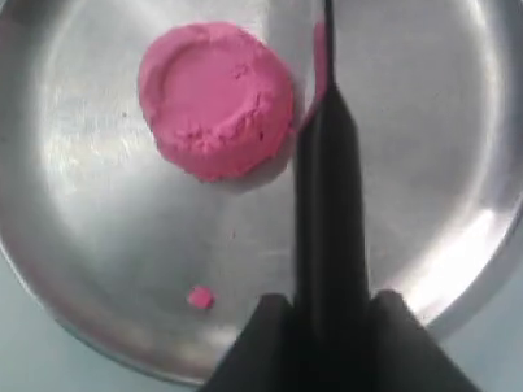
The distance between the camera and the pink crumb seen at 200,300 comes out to 29.0 centimetres.
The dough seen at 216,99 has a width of 6.8 centimetres.
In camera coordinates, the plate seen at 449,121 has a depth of 29.5 centimetres.
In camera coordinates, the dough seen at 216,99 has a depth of 28.3 centimetres.
